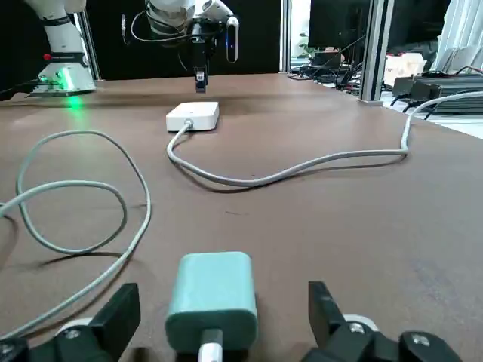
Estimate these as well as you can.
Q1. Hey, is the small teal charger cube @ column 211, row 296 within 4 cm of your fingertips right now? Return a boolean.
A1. True

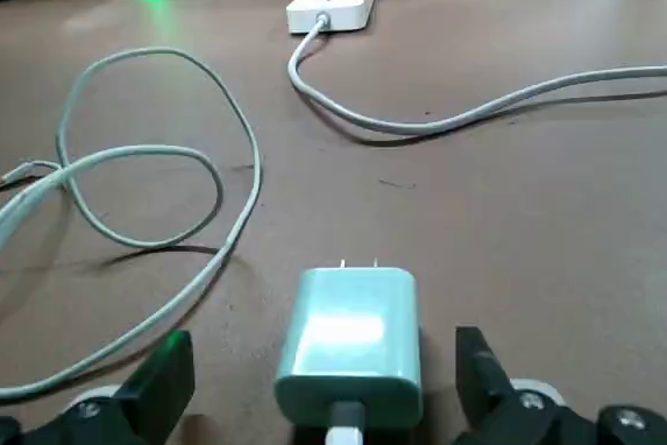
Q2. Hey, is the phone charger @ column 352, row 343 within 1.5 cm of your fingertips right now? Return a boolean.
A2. False

